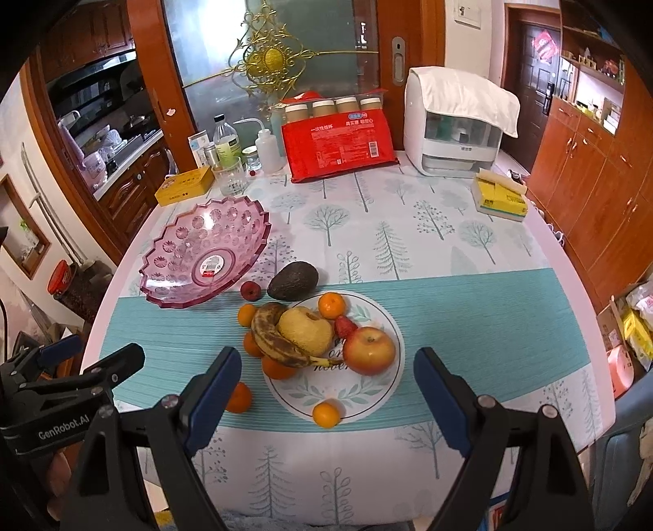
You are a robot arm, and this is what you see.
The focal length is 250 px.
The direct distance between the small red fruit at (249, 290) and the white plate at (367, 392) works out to 237 mm.
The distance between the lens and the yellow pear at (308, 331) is 301 mm.
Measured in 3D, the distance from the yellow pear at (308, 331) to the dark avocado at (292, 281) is 95 mm.
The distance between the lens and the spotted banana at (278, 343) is 282 mm.
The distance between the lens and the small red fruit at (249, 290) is 389 mm.
